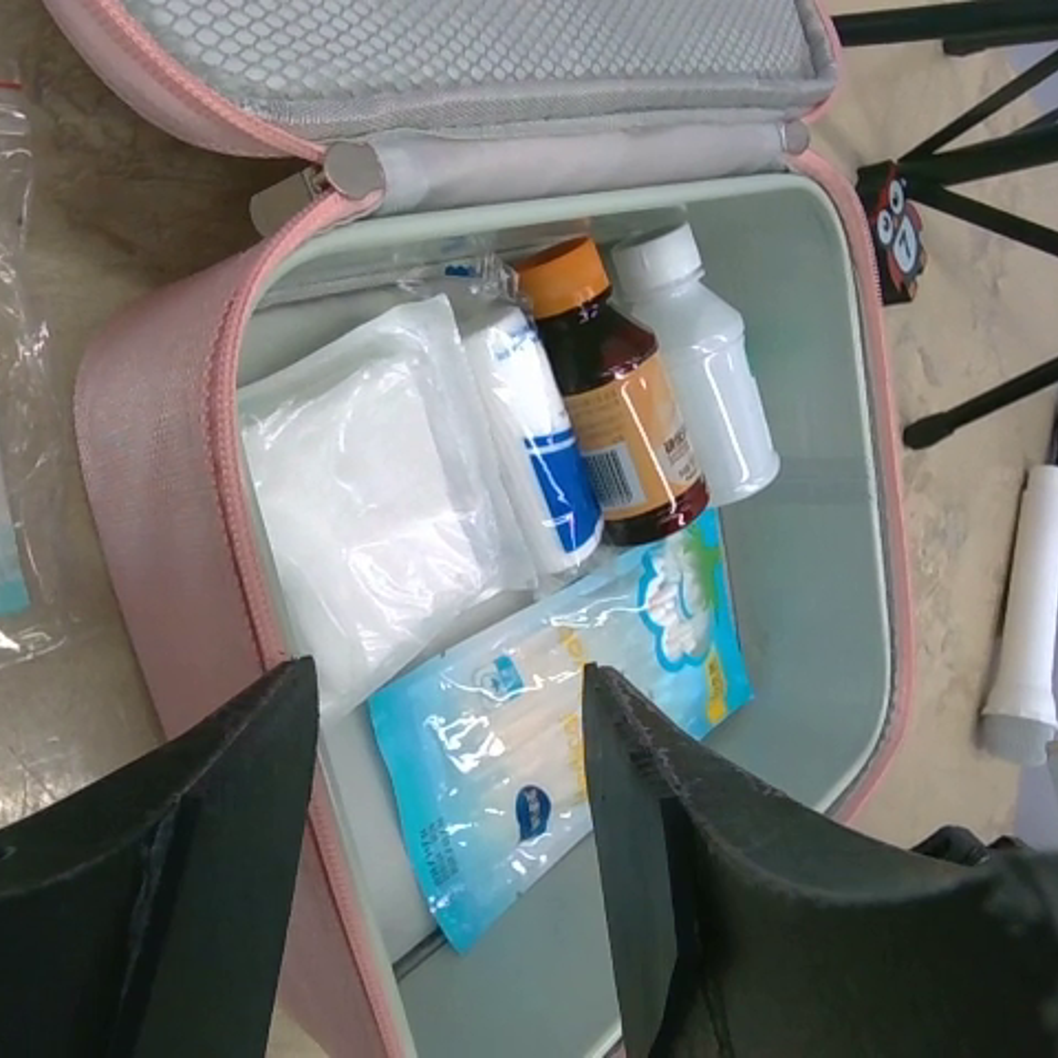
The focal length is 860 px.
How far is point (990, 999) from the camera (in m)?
0.035
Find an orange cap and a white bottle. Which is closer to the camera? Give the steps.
Orange cap: pixel (560, 276), depth ≈ 26.2 cm
White bottle: pixel (697, 329), depth ≈ 29.8 cm
Comparison: 26.2 < 29.8
Closer to the camera: orange cap
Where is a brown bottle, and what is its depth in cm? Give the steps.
Location: (640, 457)
Edges: (566, 406), (665, 373)
Size in pixels = √((665 − 566)² + (406 − 373)²) = 104 px
Actual size ≈ 3.4 cm
Distance = focal length × actual size ÷ size in pixels = 860 × 3.4 ÷ 104 = 28.1 cm
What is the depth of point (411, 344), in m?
0.235
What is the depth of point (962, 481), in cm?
60.2
